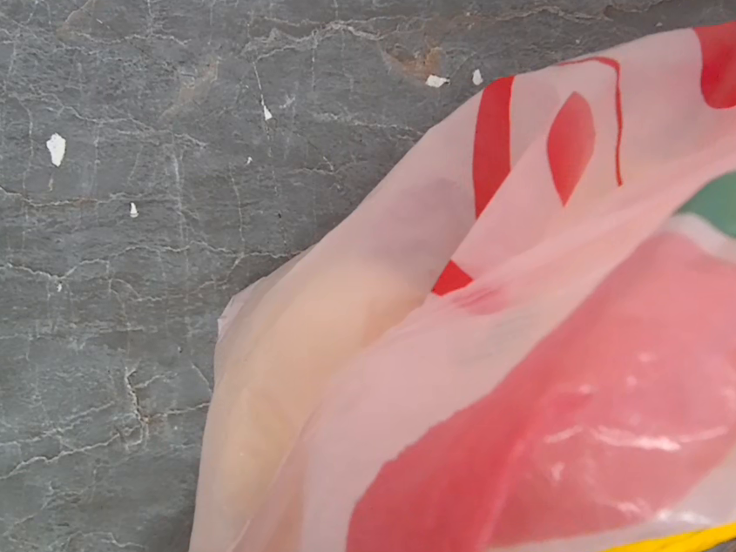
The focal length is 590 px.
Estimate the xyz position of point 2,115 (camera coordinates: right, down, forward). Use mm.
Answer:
(-125, -51, 190)

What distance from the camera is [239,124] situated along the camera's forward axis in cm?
19.4

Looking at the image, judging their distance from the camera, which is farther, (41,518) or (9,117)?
(9,117)

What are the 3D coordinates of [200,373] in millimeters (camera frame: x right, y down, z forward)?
(-52, 28, 178)

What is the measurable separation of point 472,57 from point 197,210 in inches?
4.15

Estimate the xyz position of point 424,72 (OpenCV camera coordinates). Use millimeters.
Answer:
(19, -65, 201)

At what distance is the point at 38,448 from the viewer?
0.562 feet

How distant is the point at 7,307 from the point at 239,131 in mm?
91

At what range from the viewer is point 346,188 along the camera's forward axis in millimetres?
192

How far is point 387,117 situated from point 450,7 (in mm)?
45

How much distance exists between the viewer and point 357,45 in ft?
0.661

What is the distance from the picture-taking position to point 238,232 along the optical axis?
0.187 m

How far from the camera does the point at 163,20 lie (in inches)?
7.87

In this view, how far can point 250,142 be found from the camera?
19.3cm

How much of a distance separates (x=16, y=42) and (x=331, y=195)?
0.401ft

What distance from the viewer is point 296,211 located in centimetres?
18.9

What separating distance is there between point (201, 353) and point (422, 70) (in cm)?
11.5

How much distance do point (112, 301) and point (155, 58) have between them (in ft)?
0.262

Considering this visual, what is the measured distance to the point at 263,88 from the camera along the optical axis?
0.197m
